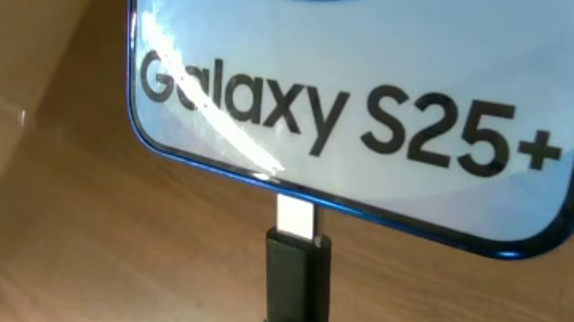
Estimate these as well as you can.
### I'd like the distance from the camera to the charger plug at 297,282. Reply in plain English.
It's 8.4 centimetres away.

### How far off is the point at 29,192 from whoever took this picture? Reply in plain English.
Close to 73.5 centimetres.

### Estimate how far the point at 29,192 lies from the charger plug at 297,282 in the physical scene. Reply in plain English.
Roughly 74.5 centimetres.

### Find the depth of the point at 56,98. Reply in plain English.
77.6 centimetres or so.

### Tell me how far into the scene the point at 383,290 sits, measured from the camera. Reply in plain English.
The point at 383,290 sits about 43.8 centimetres away.

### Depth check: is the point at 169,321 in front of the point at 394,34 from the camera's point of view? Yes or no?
No

